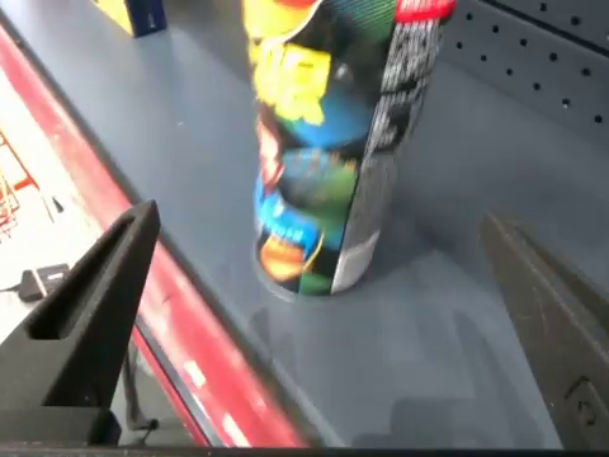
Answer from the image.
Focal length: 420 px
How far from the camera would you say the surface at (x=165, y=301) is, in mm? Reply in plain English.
The surface at (x=165, y=301) has a depth from the camera of 245mm.
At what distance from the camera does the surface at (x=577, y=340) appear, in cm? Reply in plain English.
Relative to the camera, the surface at (x=577, y=340) sits at a depth of 8.1cm.
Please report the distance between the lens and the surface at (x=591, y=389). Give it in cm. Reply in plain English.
The surface at (x=591, y=389) appears at a camera distance of 7.8cm.
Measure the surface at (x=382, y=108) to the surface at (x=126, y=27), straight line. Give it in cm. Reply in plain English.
The actual distance between the surface at (x=382, y=108) and the surface at (x=126, y=27) is close to 35.2cm.
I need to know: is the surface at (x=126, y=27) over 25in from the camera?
nope
